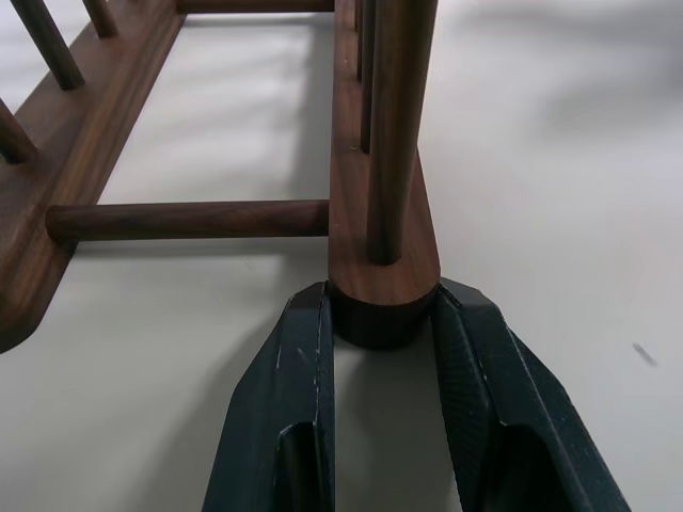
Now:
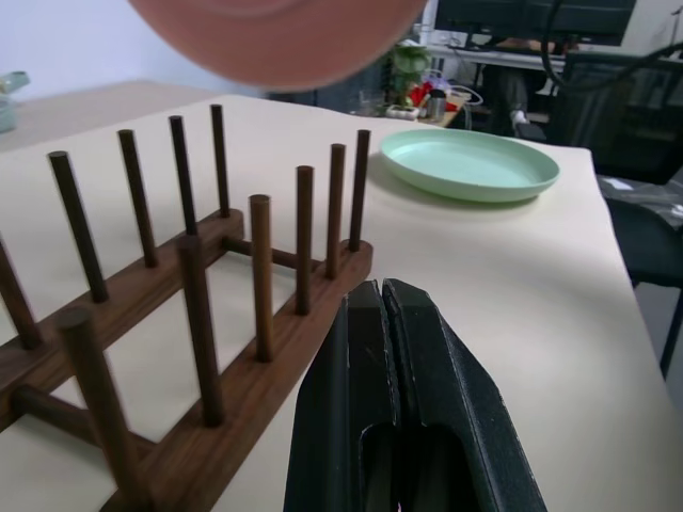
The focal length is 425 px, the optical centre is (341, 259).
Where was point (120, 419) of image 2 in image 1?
on the gripper
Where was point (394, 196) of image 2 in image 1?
out of view
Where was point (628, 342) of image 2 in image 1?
out of view
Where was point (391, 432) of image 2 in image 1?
on the gripper
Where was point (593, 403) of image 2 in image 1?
out of view
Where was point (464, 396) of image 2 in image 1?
on the gripper
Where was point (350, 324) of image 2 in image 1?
on the gripper
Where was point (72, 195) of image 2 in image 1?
out of view
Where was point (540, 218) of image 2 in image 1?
out of view
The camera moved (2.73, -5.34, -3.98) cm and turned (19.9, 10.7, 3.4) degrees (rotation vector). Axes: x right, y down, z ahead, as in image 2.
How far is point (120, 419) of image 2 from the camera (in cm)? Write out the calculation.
Match in image 1: it moves with the camera, so can't triangulate
Depth by eye ≈ 10.7 cm
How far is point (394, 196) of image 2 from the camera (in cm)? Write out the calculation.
Match in image 1: out of view, so can't triangulate
Depth by eye ≈ 40.1 cm
